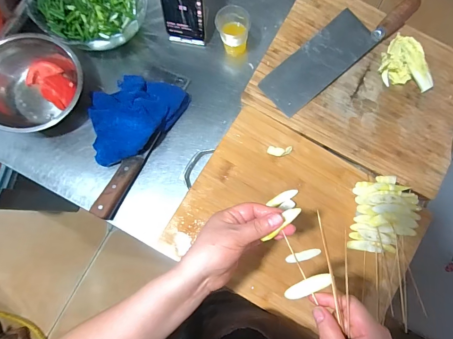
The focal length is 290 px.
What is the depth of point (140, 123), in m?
0.47
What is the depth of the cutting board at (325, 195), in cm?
48.4
